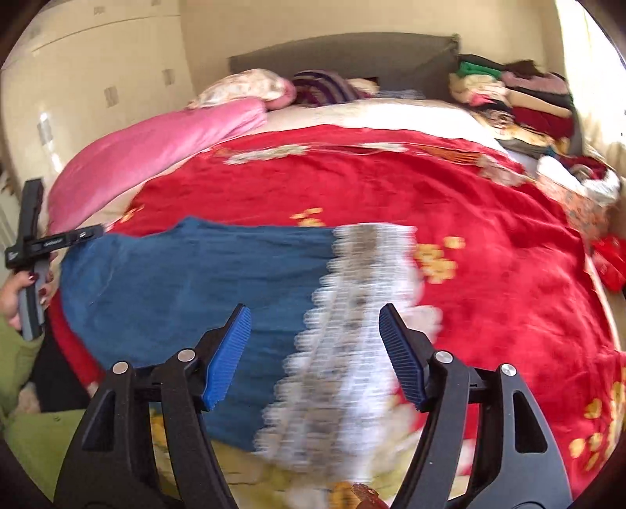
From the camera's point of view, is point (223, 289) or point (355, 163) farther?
point (355, 163)

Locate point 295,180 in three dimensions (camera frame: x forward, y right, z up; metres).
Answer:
(0.396, -0.028, 0.118)

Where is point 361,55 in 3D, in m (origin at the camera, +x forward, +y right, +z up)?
(1.477, 0.402, 1.603)

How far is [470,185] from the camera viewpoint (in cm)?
28.8

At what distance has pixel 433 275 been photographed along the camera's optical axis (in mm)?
201

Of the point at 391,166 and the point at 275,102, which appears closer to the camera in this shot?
the point at 391,166

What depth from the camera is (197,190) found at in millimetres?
420

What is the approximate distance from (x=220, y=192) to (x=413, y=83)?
1.885 m

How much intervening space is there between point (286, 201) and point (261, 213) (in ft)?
0.139

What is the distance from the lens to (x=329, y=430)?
0.369 feet

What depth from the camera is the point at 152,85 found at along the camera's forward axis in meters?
1.741

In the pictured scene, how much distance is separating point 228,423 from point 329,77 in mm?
1765

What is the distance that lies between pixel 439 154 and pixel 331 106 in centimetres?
107.1

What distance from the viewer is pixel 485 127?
1.008m

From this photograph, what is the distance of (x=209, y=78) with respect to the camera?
213.3 centimetres

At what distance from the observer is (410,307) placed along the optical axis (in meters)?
0.184

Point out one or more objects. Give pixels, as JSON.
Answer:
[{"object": "lace hem", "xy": [360, 313]}]

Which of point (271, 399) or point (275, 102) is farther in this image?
point (275, 102)
